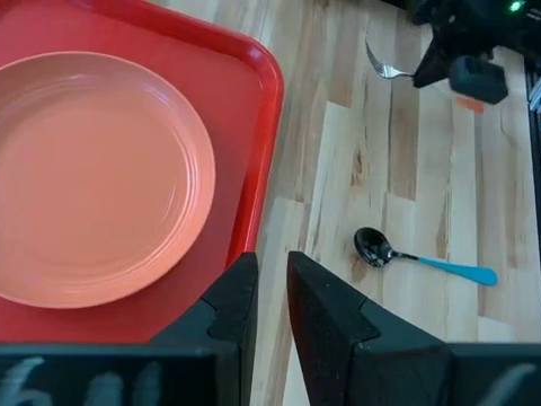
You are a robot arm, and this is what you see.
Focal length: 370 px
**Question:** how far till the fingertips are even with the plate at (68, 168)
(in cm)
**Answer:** about 25.6 cm

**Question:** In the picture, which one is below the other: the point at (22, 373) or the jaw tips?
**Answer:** the point at (22, 373)

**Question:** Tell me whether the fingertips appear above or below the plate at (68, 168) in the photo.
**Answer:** below

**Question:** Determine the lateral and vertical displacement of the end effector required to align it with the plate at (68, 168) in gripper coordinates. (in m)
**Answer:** 0.185 m left, 0.032 m down

